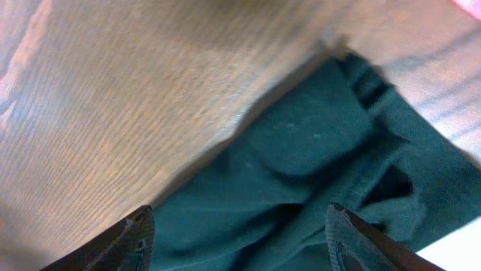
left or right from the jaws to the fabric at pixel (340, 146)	right
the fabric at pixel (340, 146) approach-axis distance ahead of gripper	6.1cm
